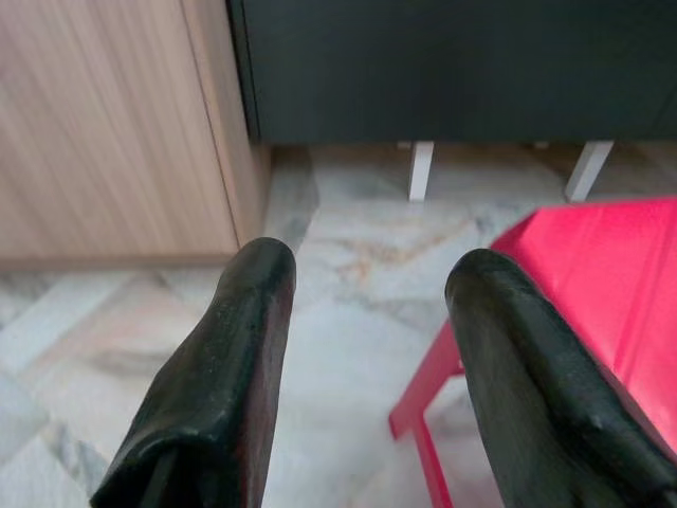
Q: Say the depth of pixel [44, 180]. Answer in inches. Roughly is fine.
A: Roughly 26 in.
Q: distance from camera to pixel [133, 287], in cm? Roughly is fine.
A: About 86 cm from the camera.
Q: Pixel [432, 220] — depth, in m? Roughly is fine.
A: Looks like 1.02 m.
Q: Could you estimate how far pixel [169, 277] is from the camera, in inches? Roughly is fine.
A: Roughly 35 in from the viewpoint.
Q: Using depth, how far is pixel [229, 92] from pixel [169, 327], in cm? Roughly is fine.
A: Straight line: 44 cm.
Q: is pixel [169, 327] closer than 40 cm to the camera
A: no
